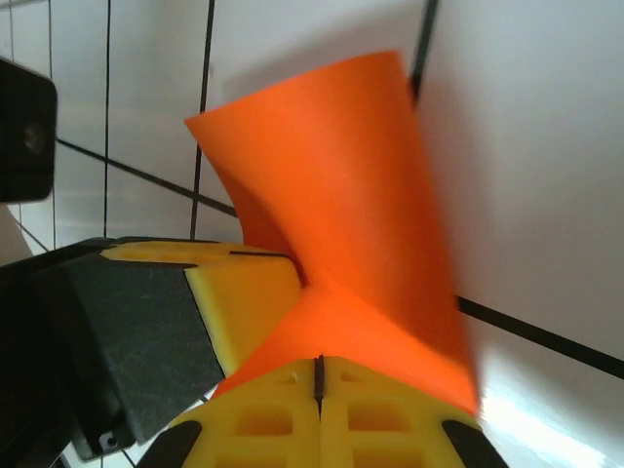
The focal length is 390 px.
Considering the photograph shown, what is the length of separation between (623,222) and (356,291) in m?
0.069

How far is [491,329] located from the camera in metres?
0.099

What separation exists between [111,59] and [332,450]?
243mm

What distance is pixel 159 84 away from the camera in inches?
7.49

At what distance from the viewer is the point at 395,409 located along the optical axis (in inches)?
2.75

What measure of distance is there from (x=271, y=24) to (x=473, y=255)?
0.106 meters

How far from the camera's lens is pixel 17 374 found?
0.104 metres

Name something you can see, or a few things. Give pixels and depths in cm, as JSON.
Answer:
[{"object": "twisted paper", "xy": [340, 224], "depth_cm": 11.6}]

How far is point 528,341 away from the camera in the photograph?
3.71 inches

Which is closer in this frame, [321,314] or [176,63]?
[321,314]

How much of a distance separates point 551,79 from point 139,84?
0.628 feet

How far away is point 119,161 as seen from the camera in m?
0.227

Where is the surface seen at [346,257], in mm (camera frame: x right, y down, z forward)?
(11, 6, 119)

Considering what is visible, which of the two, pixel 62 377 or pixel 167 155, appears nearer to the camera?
pixel 62 377

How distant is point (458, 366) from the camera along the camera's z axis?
0.105m

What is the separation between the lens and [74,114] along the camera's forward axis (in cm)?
26.5

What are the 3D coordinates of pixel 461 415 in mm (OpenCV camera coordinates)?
(25, 30, 64)
